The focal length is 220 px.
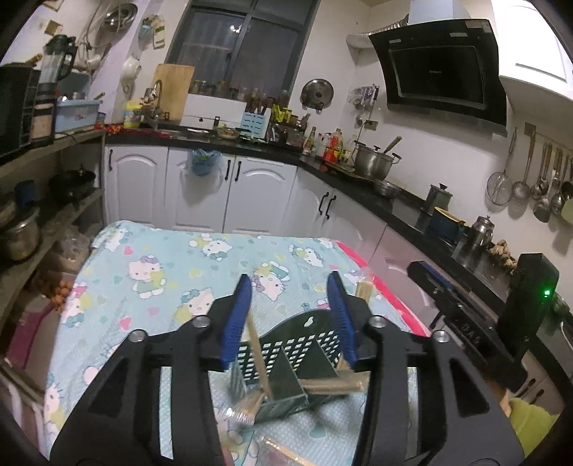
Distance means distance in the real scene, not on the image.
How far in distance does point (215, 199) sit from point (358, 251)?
918 millimetres

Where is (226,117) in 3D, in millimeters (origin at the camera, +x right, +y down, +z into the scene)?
(-486, -900, 1579)

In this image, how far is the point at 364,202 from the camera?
2.798ft

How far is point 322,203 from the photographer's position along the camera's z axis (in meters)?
1.12

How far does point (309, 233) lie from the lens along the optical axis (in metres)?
1.25

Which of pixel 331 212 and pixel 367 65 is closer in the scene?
pixel 331 212

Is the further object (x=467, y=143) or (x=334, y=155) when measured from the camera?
(x=334, y=155)

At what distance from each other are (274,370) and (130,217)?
1377mm

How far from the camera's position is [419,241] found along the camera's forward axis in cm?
60.0

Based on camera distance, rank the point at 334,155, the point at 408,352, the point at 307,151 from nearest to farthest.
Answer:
the point at 408,352 → the point at 334,155 → the point at 307,151

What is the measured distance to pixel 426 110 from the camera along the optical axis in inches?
41.61

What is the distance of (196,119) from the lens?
4.951 feet

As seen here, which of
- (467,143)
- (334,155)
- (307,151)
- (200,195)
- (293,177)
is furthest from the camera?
(307,151)

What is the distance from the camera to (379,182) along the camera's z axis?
94.8cm

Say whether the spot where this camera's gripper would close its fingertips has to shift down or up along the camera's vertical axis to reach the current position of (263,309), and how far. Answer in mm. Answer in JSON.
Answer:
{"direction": "down", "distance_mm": 126}

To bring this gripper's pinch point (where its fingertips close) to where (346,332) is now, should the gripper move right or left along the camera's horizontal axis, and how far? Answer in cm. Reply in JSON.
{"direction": "right", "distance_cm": 2.4}

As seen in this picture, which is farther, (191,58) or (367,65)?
(367,65)

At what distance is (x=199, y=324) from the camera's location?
0.242 feet

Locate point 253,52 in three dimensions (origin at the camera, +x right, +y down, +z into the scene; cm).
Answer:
(-29.0, -155.0, 147.2)

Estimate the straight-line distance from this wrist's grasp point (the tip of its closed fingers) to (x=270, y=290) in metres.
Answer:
0.36

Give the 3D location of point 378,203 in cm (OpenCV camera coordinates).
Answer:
(36.1, -10.0, 81.1)

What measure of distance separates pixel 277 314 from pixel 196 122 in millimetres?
1662

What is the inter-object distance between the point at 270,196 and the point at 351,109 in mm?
1137

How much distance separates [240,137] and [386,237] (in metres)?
1.32

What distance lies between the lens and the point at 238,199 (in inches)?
54.70

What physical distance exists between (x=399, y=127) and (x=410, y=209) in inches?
30.01

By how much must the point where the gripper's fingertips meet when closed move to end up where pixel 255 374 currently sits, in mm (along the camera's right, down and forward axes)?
(-42, 164, 122)
